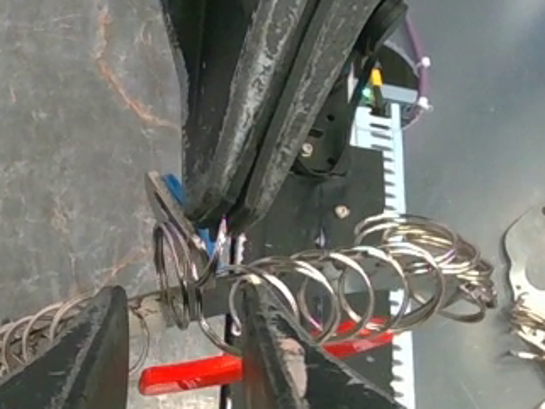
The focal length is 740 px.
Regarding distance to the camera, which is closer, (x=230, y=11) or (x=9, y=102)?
(x=230, y=11)

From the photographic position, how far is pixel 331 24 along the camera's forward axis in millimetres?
120

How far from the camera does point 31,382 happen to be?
3.60 inches

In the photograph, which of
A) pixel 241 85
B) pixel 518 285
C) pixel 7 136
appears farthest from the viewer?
pixel 518 285

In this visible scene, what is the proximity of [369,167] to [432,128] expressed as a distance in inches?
3.00

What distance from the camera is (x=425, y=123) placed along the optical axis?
62.0 cm

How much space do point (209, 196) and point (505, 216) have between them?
0.510 m

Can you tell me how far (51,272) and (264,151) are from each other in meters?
0.378

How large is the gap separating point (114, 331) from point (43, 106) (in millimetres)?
442

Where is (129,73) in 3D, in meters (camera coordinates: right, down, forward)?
(-0.111, -0.101, 0.561)

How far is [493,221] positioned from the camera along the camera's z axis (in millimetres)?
591

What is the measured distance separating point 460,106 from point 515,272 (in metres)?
0.153

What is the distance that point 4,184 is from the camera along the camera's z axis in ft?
1.600

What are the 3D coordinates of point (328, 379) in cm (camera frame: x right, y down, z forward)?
(0.7, 2.3, 9.7)

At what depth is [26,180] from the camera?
1.619 ft

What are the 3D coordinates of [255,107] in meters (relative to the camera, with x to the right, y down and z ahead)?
(-0.003, -0.016, 0.120)

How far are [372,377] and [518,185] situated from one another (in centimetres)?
21.8

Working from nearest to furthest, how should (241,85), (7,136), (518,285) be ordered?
(241,85)
(7,136)
(518,285)

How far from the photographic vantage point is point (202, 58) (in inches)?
5.52

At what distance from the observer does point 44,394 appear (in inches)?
3.47

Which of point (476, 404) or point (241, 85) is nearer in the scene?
point (241, 85)

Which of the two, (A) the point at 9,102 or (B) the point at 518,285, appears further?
(B) the point at 518,285

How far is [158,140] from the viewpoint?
541 millimetres
